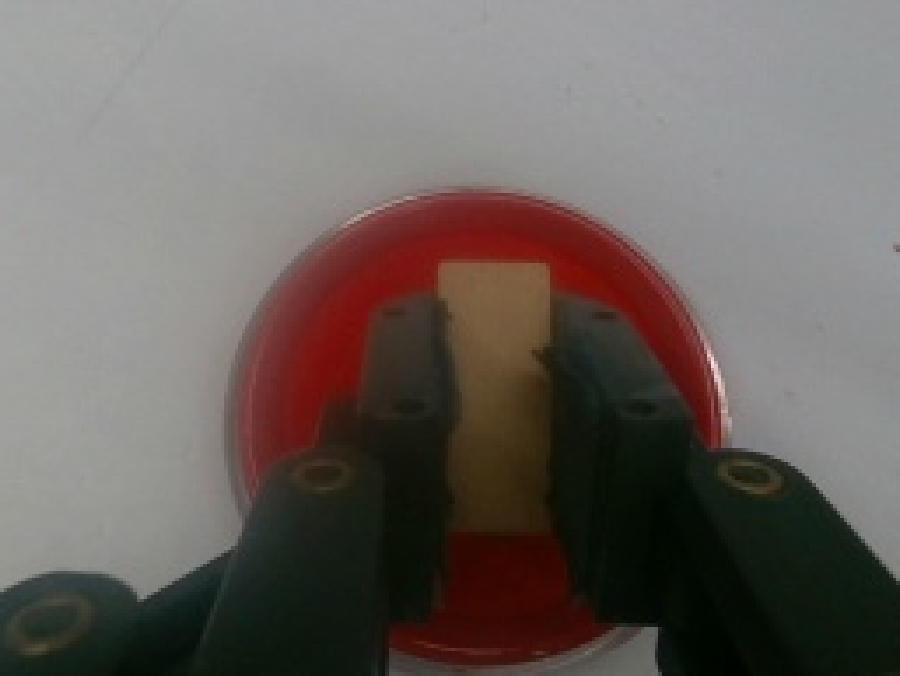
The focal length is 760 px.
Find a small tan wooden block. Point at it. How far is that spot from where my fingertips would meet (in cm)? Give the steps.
Where the fingertips would meet: at (489, 380), depth ≈ 11.2 cm
Small tan wooden block: at (495, 292), depth ≈ 9.8 cm
Ahead = object depth - fingertip depth = 9.8 - 11.2 = -1.4 cm
Right of the fingertips ≈ 0.0 cm
Down from the fingertips ≈ -1.2 cm
Straight-line distance = sqrt(ahead^2 + right^2 + down^2) = sqrt((-1.4)^2 + 0.0^2 + (-1.2)^2) = 1.8 cm
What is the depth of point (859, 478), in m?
0.133
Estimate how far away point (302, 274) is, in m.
0.126
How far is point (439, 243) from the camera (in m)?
0.131
